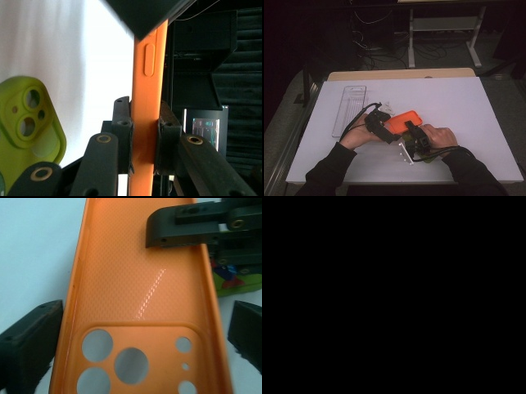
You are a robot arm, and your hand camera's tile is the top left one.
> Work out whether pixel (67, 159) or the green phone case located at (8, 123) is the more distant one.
pixel (67, 159)
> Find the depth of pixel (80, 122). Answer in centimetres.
Roughly 19.5 centimetres from the viewpoint.
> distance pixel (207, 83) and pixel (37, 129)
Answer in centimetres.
Looks like 170.5 centimetres.
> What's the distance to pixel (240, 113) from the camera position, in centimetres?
Approximately 194.8 centimetres.
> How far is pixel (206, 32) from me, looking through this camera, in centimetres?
It's about 131.4 centimetres away.
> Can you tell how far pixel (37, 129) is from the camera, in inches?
Pixel (37, 129) sits about 4.6 inches away.
